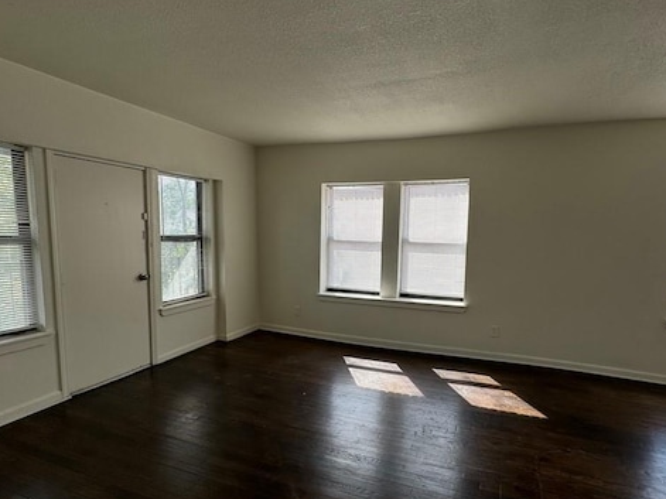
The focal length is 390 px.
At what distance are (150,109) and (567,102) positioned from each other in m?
3.54

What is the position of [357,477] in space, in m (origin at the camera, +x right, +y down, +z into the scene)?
(0.14, 1.27, 2.07)

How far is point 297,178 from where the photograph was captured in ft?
16.0

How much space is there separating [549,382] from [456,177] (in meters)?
2.21

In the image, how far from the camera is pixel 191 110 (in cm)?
366

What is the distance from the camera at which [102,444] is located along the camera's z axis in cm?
251

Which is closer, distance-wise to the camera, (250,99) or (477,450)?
(477,450)

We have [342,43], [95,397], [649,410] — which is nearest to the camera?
[342,43]

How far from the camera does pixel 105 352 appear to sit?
3.50m

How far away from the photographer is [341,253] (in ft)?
15.7

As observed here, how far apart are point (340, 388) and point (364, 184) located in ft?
7.68

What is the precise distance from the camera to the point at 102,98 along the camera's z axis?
336 centimetres

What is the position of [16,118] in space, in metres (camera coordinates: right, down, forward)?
(-2.09, -0.86, 2.84)

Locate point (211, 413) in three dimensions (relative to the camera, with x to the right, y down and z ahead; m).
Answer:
(-0.88, 1.22, 2.89)

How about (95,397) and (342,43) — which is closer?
(342,43)

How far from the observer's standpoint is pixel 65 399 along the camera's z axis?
125 inches

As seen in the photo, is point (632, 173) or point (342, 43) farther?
point (632, 173)

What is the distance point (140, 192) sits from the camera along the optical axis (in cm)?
376

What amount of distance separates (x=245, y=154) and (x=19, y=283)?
270 centimetres

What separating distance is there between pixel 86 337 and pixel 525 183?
13.7 feet

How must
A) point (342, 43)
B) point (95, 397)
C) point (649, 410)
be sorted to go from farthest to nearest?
point (95, 397), point (649, 410), point (342, 43)

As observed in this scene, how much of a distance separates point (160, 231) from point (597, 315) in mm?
4351

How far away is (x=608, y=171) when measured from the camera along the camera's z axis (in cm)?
337
